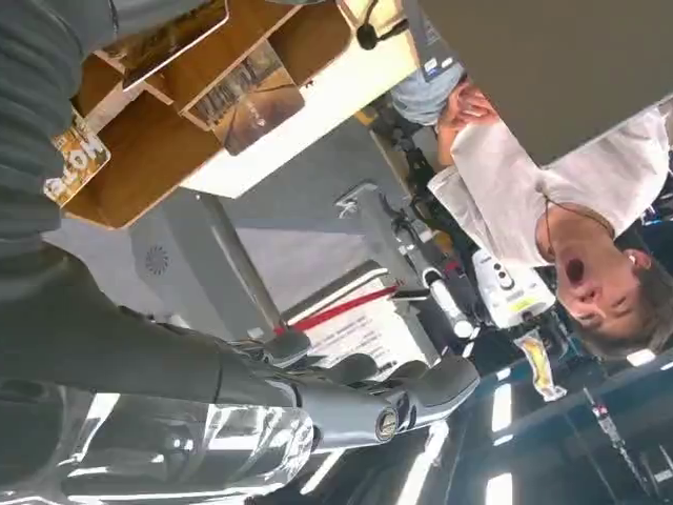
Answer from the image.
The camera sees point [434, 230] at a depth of 227.2 centimetres.
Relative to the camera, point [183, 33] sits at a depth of 19.4 centimetres.
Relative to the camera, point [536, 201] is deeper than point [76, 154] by 77.3 centimetres.
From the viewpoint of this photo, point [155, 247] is 144.9 centimetres away.
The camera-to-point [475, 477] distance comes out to 343.2 centimetres.
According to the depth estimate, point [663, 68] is 27.0 centimetres from the camera.
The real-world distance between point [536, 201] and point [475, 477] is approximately 311.5 centimetres.
